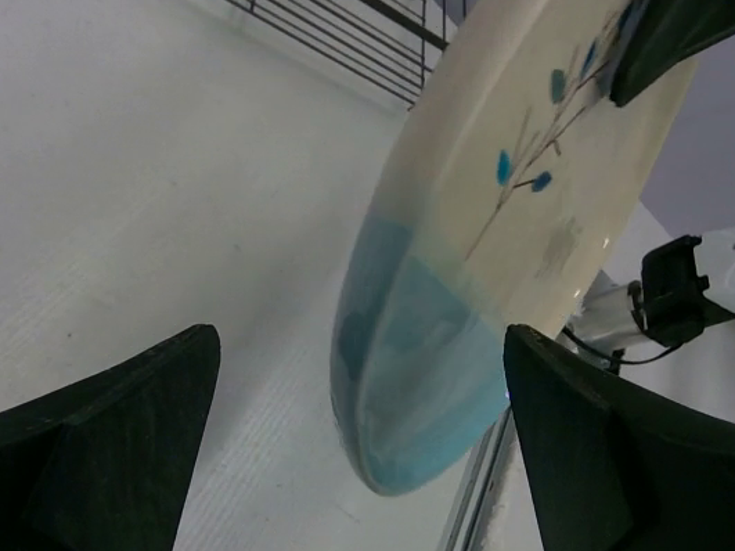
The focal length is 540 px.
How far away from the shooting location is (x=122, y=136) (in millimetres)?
380

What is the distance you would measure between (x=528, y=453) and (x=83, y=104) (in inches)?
14.61

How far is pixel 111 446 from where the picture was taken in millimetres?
94

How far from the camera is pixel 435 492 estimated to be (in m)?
0.436

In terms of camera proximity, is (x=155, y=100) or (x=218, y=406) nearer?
(x=218, y=406)

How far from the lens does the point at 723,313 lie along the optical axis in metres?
0.468

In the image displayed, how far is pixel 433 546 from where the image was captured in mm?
419

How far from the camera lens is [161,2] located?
0.433 m

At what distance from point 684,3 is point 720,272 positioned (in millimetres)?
393

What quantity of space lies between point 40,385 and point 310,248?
21.2 centimetres

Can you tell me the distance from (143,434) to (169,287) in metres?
0.274

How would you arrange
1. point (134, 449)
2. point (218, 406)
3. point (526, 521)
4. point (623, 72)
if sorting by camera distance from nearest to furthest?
point (134, 449), point (623, 72), point (218, 406), point (526, 521)

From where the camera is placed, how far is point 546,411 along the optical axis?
0.113 meters

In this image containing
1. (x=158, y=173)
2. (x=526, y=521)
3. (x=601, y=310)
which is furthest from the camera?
(x=601, y=310)

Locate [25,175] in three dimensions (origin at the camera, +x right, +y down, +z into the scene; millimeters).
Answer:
(-210, -62, 335)

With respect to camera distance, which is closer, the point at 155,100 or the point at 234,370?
the point at 234,370

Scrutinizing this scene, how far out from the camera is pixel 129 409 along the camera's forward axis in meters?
0.100

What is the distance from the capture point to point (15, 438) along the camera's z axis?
0.241 ft

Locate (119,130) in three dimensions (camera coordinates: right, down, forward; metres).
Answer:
(-0.173, -0.101, 0.379)

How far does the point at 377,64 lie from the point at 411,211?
0.502 metres

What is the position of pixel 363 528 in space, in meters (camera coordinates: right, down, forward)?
(-0.003, 0.183, 0.389)

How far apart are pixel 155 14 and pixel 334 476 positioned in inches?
14.98

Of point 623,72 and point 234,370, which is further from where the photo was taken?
point 234,370
